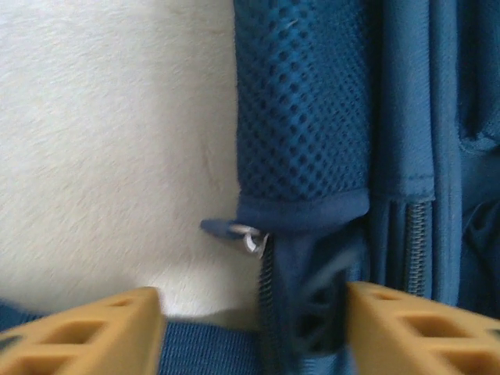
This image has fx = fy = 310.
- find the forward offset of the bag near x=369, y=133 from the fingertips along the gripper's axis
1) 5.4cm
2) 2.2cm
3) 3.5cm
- 2)
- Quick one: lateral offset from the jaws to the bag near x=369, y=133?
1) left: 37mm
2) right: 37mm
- 2)
